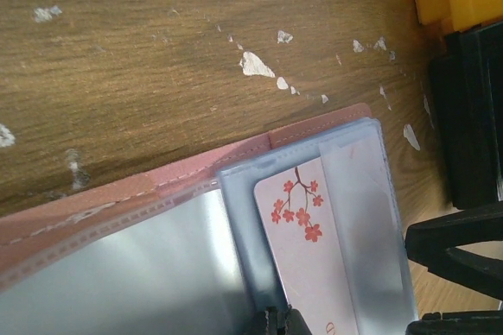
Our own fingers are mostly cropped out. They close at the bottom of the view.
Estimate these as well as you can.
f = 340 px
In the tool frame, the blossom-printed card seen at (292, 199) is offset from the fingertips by 0.4 cm to the right, 3.4 cm up and 1.5 cm forward.
